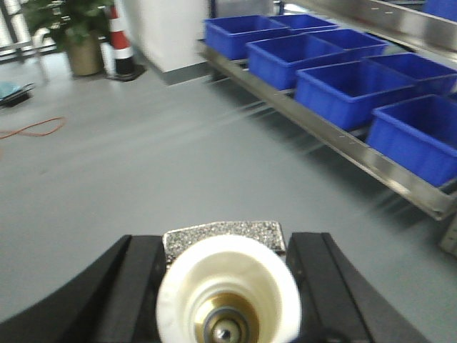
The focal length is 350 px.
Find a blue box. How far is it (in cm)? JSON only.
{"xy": [227, 36], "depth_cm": 210.5}
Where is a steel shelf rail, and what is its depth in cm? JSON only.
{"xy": [437, 201], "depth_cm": 127.5}
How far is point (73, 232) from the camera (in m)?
1.594
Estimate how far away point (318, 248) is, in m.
0.122
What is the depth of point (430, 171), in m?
1.285
